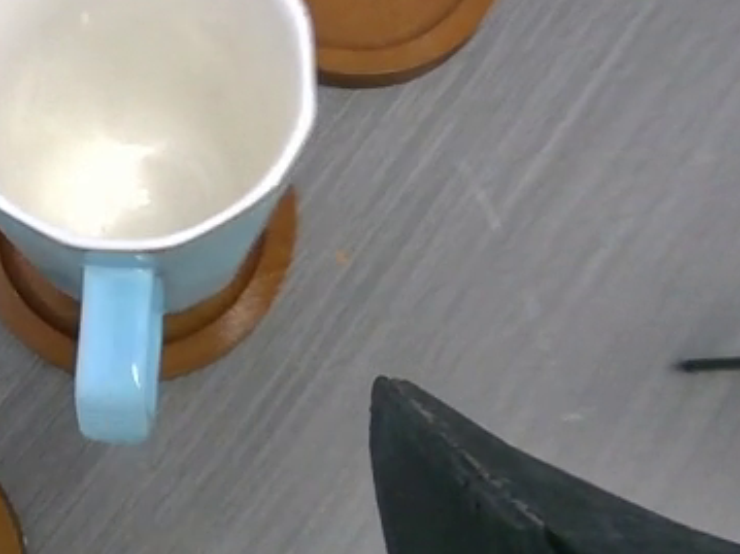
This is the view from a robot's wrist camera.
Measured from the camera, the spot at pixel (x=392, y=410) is 13.6 cm away.
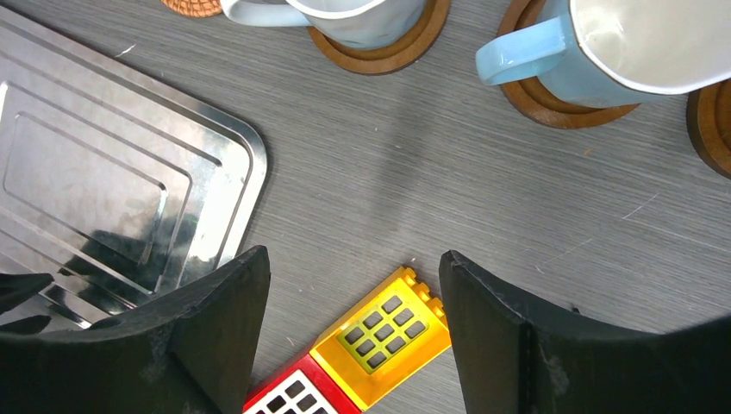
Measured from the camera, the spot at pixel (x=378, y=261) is 30.8 cm away.
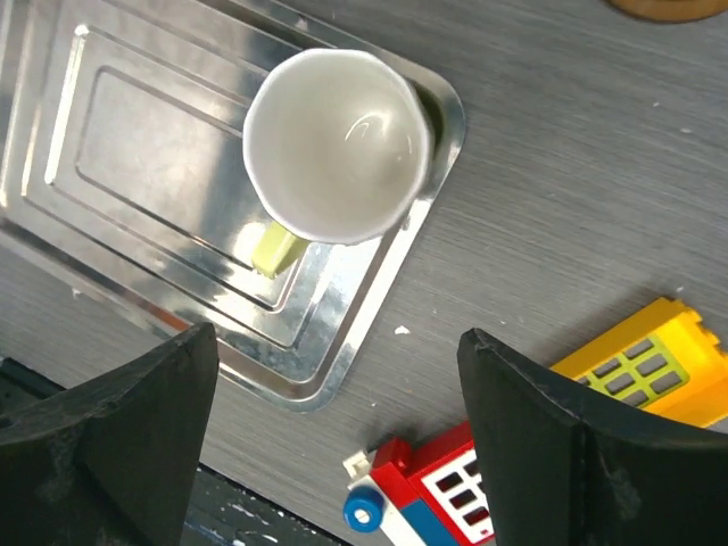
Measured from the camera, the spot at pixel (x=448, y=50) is 29.5 cm away.
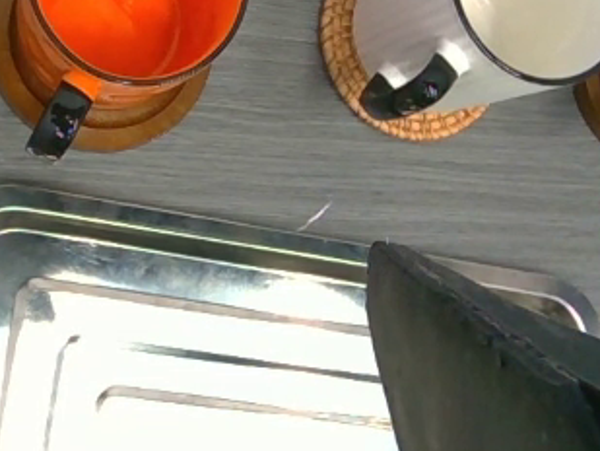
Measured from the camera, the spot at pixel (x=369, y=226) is 44.6 cm away.
